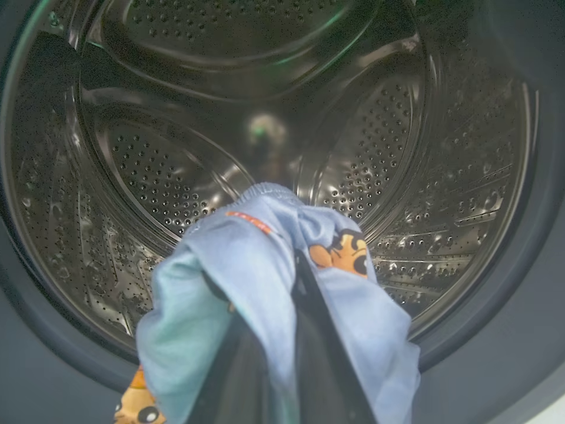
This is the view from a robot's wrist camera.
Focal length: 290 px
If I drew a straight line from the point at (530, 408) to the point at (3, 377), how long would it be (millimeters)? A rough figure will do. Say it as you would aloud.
two hundred fifty-seven millimetres
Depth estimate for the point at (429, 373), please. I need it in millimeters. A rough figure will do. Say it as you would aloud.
one hundred eighty-six millimetres
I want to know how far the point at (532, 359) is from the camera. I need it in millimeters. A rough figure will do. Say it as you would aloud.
one hundred thirty-seven millimetres
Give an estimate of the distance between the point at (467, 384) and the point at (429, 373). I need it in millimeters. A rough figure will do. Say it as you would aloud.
twenty-six millimetres
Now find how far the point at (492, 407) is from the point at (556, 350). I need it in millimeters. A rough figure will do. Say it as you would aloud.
forty-eight millimetres
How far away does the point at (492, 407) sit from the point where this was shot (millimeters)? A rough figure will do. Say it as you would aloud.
one hundred forty-six millimetres
